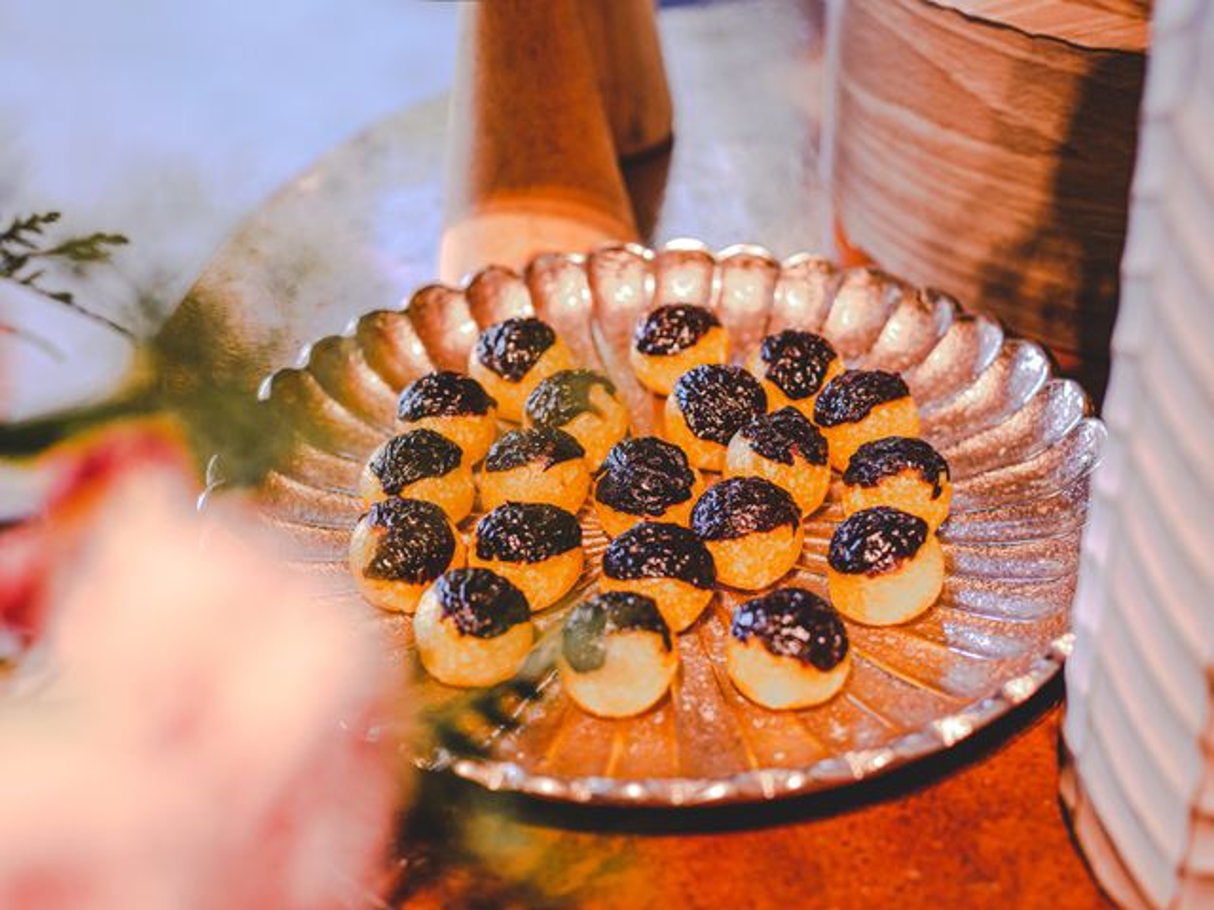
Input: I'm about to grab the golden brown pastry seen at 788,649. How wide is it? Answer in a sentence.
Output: I'd estimate 3.6 cm.
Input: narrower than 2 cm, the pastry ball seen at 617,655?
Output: no
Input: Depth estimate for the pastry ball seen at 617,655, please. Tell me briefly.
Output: About 57.2 cm from the camera.
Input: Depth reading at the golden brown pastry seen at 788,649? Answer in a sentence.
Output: It's 57.0 cm away.
